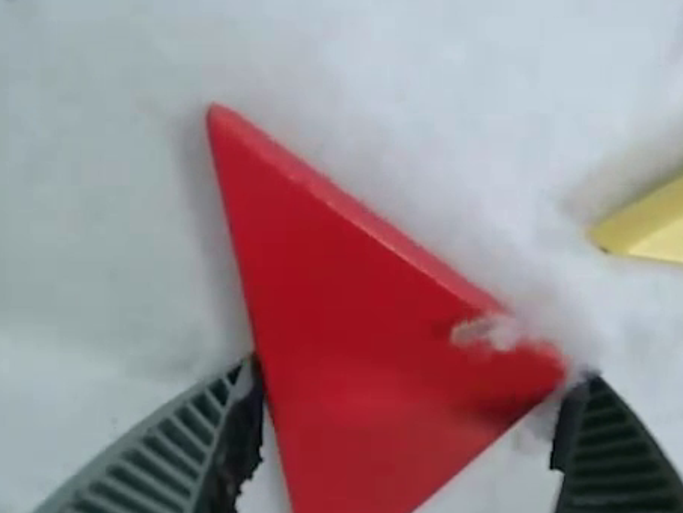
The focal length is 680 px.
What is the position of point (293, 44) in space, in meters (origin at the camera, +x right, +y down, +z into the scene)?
(-0.007, -0.029, 0.093)

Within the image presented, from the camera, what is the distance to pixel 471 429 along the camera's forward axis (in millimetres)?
119

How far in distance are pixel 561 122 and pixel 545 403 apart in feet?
0.166

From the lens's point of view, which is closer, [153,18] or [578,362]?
[153,18]

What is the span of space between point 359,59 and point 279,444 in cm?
6.7

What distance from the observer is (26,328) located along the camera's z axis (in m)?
0.112

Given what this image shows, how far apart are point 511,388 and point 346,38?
6.3 centimetres

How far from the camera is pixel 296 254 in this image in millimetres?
103

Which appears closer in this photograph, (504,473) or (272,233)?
(272,233)

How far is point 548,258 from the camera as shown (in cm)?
11.0

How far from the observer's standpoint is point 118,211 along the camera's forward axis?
103mm

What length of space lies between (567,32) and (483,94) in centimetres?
1.3

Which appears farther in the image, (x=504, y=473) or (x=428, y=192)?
(x=504, y=473)

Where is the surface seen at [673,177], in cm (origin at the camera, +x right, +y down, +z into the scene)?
(4.9, -1.2, 10.4)

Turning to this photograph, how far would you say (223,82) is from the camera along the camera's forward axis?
95 mm

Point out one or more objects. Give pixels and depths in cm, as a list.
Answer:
- red triangle (359,334): 11.0 cm

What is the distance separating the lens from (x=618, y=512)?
3.61 inches

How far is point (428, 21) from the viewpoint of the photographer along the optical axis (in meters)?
0.093
